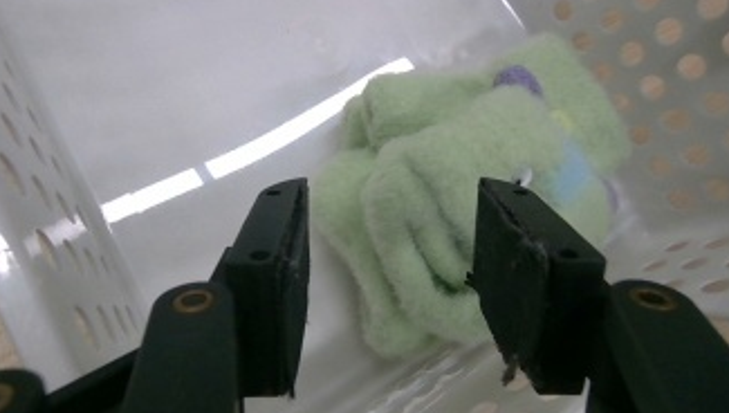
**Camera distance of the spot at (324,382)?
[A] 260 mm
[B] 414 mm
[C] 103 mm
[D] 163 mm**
D

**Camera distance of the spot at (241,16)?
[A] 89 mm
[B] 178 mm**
B

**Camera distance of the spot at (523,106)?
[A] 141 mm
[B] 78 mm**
A

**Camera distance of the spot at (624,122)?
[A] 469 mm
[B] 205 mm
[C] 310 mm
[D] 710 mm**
B

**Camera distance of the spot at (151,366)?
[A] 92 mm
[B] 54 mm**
B

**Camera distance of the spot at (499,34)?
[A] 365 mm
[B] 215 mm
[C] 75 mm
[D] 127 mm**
B

